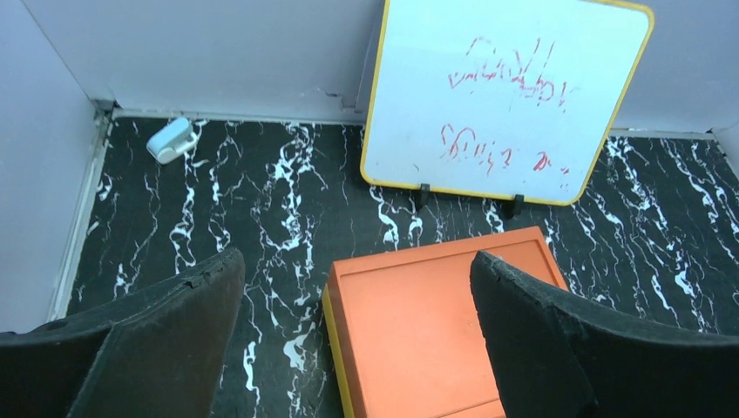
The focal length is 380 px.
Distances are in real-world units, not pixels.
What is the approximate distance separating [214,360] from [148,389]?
0.038 m

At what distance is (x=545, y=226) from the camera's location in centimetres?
59.1

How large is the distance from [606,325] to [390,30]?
45.3cm

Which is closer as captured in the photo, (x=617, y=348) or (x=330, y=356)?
(x=617, y=348)

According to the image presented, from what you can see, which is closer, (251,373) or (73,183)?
(251,373)

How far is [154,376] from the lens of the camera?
0.083 meters

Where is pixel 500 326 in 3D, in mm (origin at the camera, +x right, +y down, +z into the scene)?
(44, 36, 119)

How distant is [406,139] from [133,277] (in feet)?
1.275

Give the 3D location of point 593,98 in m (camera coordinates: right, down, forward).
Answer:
(0.318, -0.157, 0.514)

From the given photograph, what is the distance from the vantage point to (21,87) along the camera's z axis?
15.86 inches

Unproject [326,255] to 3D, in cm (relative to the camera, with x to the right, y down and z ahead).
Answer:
(-4.9, 5.8, 50.8)

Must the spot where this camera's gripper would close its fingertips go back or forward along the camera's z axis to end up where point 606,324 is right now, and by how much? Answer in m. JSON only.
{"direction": "back", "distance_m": 0.072}

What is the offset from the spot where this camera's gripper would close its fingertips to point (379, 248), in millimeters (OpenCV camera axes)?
(26, 32, 377)

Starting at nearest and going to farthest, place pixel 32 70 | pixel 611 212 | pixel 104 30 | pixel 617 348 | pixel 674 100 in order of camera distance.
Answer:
pixel 617 348 < pixel 32 70 < pixel 104 30 < pixel 611 212 < pixel 674 100

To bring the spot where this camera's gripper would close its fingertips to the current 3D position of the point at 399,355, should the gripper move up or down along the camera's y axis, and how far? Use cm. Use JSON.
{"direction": "down", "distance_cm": 10.7}

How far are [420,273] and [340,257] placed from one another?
0.562 feet

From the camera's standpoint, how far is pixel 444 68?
0.482m

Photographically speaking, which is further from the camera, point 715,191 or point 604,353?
point 715,191

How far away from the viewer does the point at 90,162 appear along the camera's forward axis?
0.508 m

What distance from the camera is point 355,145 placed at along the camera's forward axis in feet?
1.965

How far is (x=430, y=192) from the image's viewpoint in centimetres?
58.4

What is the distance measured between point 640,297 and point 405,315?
1.448ft

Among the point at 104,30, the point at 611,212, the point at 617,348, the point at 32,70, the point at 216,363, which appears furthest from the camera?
the point at 611,212

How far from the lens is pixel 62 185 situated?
45.8 centimetres

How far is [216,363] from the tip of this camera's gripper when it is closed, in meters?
0.062

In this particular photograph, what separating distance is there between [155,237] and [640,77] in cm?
78.4

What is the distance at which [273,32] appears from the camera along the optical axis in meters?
0.480
